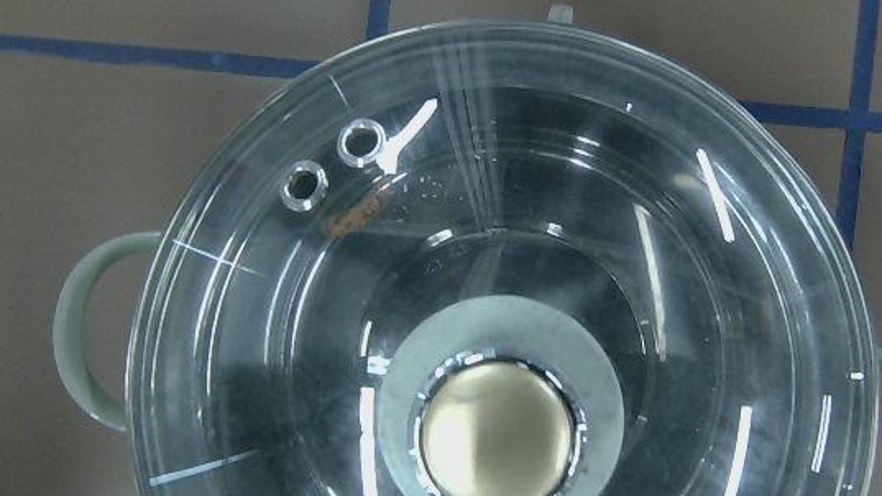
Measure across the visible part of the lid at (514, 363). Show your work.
Actual span ≈ 24.2 cm
Edge pixels: (130, 363), (874, 363)
Span in pixels = 874 − 130 = 744 px
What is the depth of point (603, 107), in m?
0.26
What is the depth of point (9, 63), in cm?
37.9
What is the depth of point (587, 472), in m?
0.19
